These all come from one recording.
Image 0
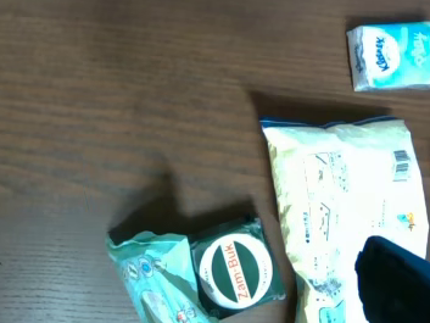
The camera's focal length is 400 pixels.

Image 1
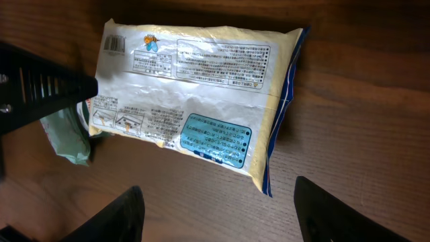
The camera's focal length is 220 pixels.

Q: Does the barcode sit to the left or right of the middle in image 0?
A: right
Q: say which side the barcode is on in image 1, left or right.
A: left
